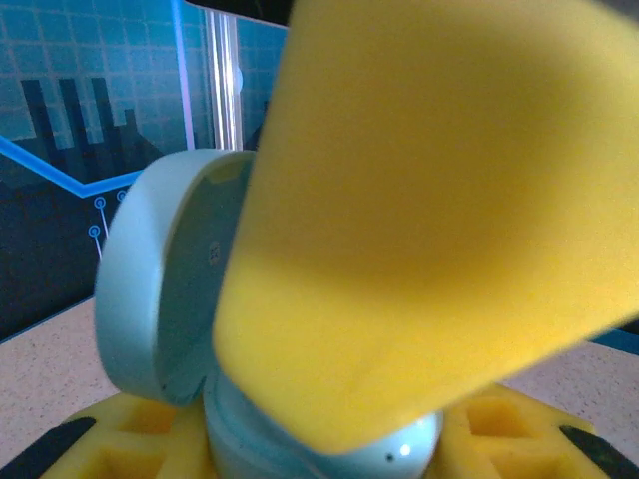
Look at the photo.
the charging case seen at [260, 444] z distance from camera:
4.9 centimetres
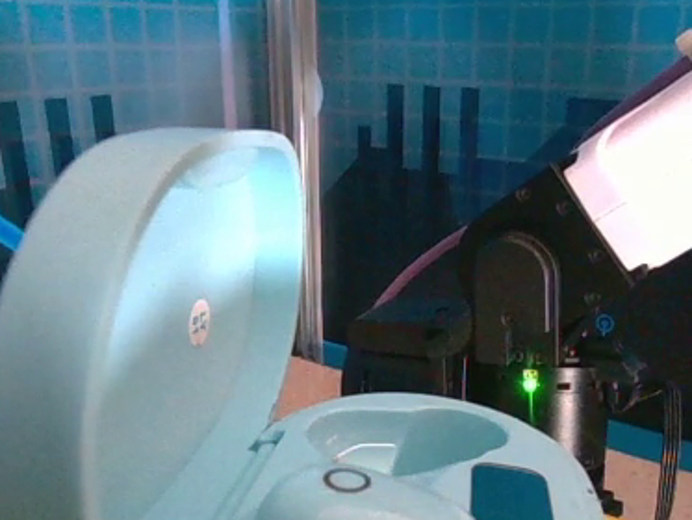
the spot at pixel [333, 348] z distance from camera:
87.5 centimetres
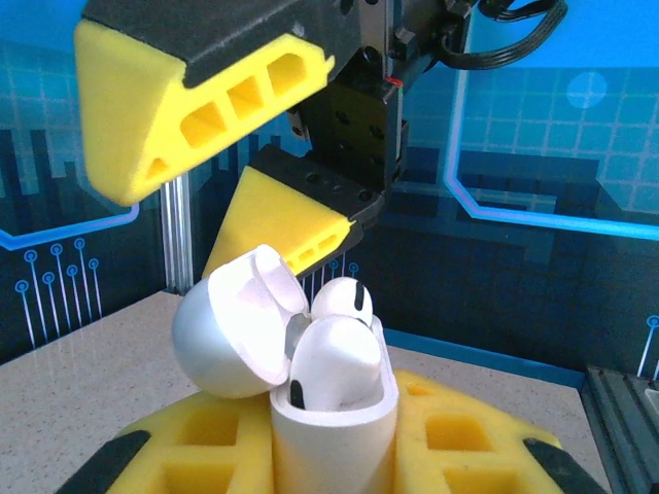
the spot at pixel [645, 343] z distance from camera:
53.7 centimetres
